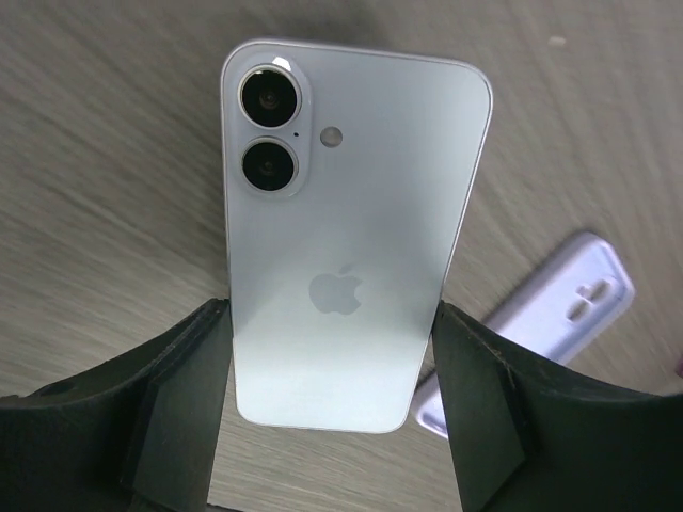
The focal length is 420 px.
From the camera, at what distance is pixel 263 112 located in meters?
0.103

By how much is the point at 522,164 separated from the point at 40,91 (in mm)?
187

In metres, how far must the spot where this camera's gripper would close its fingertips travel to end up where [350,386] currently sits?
0.032

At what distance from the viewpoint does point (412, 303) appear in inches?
5.41

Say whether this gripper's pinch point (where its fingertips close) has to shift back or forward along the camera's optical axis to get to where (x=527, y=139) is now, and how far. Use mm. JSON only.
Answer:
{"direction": "forward", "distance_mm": 39}

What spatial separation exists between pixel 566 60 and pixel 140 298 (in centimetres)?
19.9

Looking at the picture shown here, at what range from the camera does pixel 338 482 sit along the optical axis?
275 millimetres

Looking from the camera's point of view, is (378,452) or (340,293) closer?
(340,293)

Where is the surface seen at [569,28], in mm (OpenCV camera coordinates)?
(92, -93, 168)

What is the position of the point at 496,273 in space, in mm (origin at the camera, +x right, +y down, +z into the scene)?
(83, 8, 226)

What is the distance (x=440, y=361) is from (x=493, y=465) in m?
0.045

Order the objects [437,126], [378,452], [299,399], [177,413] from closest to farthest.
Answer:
[177,413]
[437,126]
[299,399]
[378,452]

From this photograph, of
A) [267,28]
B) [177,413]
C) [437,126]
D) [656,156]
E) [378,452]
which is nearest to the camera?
[177,413]

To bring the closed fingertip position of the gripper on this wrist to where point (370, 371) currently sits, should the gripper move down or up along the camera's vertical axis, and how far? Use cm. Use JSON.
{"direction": "down", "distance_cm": 2.3}

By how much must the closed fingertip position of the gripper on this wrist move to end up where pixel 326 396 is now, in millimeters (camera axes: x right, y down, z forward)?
(-3, 34, 10)

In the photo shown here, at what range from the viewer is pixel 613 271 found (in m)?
0.259

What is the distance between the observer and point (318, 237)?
0.123 m

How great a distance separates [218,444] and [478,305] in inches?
6.24

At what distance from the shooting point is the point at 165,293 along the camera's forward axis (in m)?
0.164

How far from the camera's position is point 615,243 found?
0.252 meters

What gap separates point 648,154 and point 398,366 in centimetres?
18.6

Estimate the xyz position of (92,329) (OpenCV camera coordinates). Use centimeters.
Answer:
(-9.7, 2.7, 16.0)

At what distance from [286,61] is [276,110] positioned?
0.011 metres

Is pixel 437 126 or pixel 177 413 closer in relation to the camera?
pixel 177 413

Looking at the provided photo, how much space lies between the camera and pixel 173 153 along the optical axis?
13.9cm

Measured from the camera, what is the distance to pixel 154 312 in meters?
0.166

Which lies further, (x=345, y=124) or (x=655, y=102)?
(x=655, y=102)
